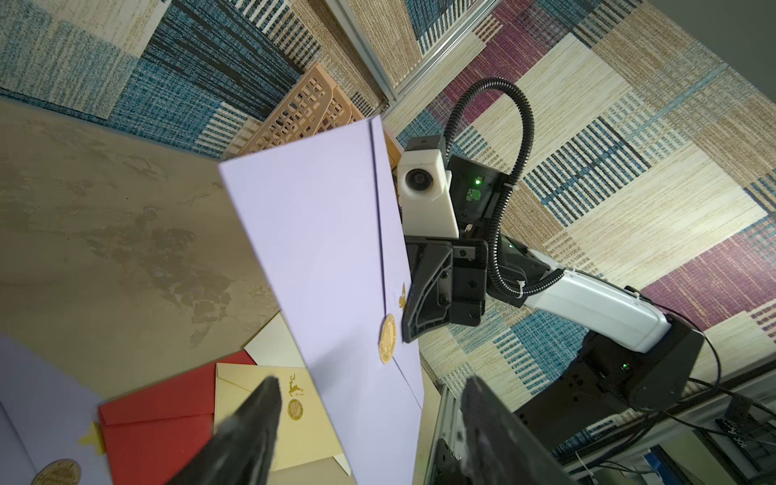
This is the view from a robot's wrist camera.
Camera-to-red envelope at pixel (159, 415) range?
about 9.8 inches
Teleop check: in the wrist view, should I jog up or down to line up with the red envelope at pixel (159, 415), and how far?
6.4 inches down
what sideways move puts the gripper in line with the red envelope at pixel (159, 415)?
7.8 inches left
